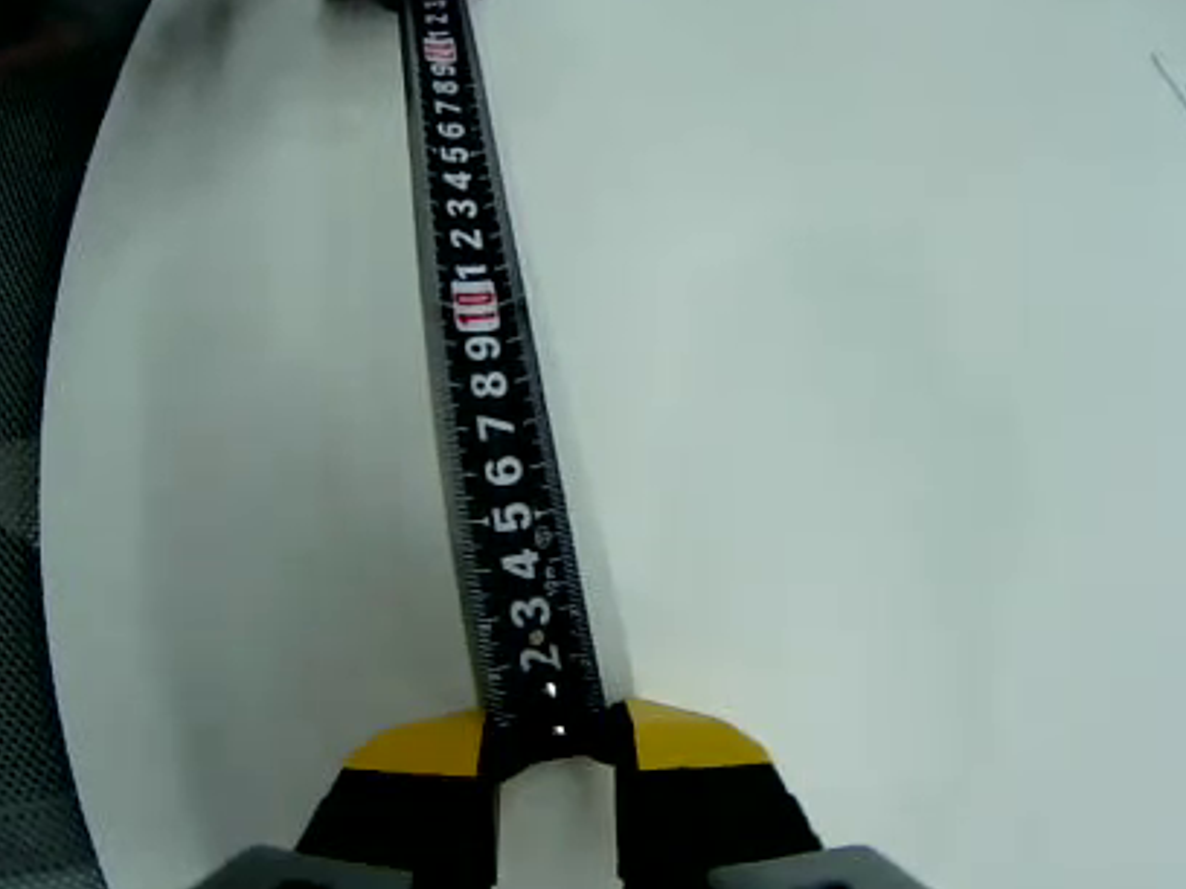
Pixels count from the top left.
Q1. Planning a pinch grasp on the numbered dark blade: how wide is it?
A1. 2.2 centimeters

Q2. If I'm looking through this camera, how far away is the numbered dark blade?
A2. 12.3 centimeters

